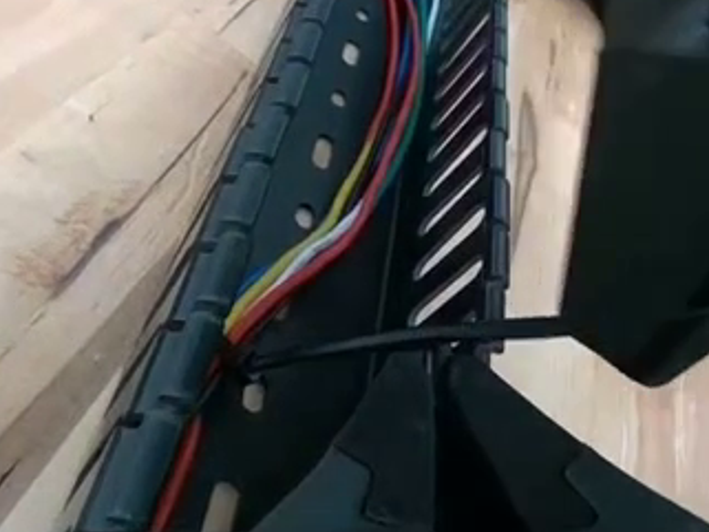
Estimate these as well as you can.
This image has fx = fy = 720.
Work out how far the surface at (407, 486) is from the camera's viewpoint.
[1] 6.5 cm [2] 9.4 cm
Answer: [1] 6.5 cm
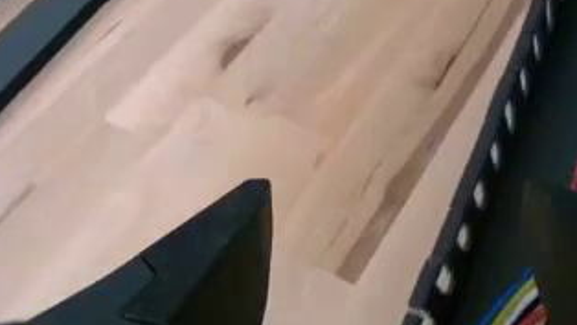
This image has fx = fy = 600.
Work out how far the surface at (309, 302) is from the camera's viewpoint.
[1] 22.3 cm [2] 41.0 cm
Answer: [1] 22.3 cm
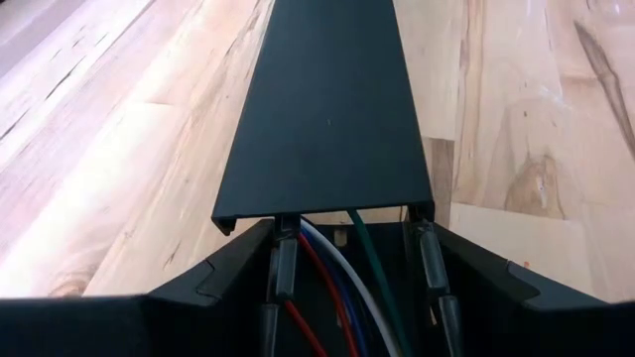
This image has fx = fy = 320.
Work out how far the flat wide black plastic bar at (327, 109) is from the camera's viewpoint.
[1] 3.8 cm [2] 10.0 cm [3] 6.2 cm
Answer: [2] 10.0 cm
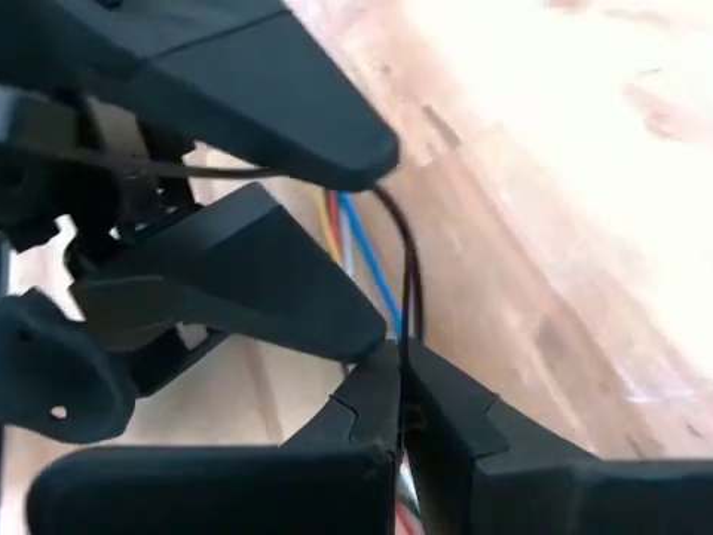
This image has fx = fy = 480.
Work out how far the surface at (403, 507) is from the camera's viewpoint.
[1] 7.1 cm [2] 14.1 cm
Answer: [2] 14.1 cm
